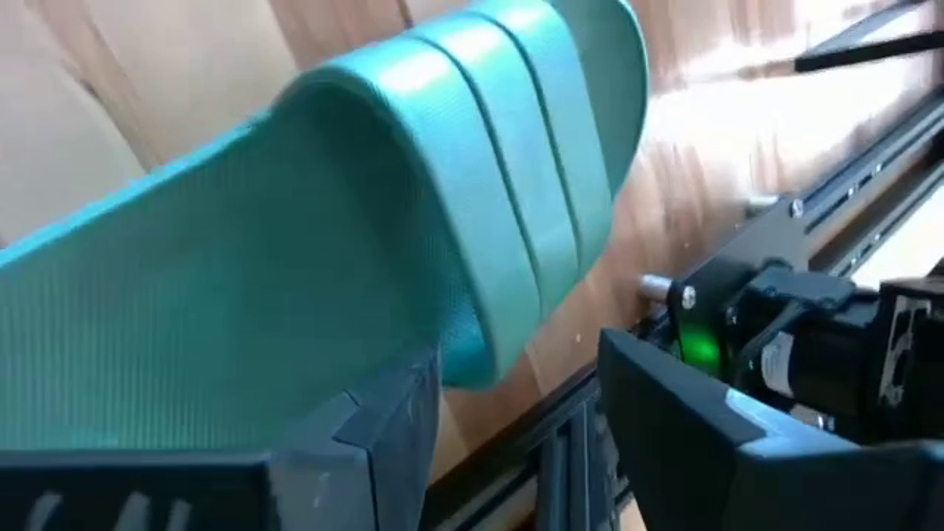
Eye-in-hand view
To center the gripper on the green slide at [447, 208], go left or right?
left
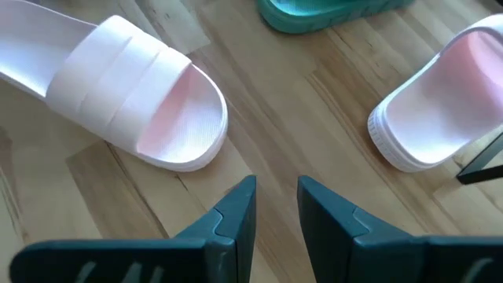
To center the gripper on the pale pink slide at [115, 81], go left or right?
left
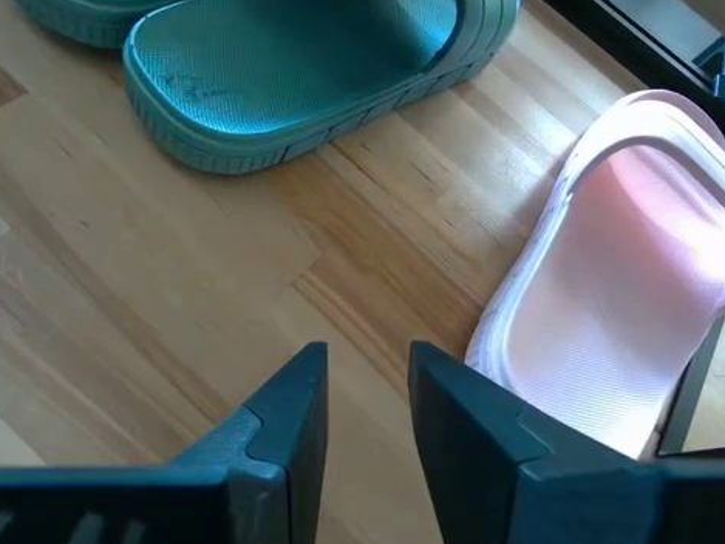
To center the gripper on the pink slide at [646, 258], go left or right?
right
